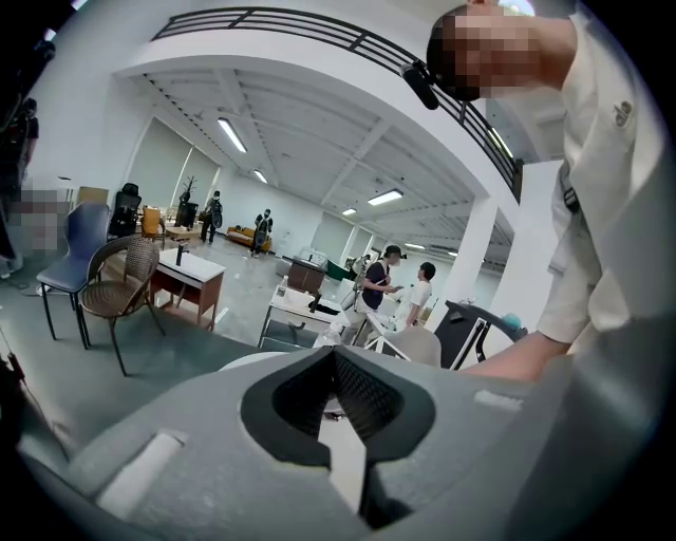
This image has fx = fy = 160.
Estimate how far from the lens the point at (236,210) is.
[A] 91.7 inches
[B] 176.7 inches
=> B
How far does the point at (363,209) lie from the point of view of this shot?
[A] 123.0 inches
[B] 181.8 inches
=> B
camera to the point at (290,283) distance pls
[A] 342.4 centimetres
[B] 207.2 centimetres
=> A
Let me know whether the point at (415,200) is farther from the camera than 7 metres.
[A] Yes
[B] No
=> B
